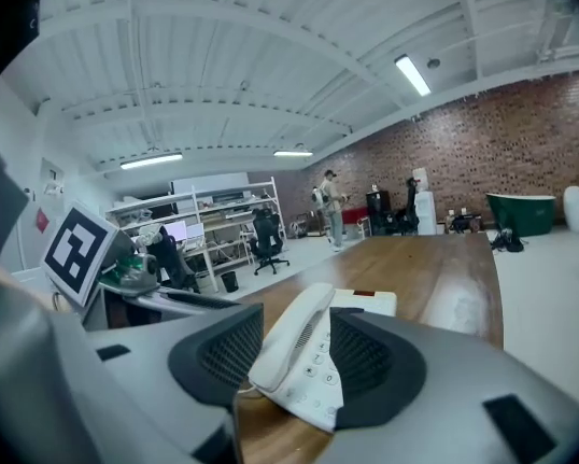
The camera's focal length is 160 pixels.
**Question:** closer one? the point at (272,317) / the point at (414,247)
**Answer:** The point at (272,317).

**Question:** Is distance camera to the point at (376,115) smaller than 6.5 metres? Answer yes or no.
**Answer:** Yes.

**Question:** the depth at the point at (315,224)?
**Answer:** 5.04 metres.

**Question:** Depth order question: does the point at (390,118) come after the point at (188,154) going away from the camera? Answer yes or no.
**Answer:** No.

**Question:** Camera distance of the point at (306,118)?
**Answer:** 2.76 metres.

